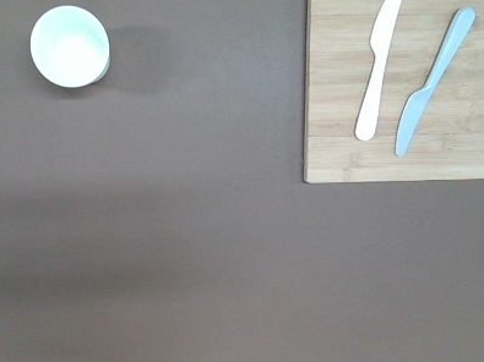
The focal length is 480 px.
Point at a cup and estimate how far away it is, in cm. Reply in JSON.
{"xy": [68, 43], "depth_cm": 50.7}
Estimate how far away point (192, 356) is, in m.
0.629
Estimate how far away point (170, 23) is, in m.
0.536
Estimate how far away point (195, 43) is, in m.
0.541
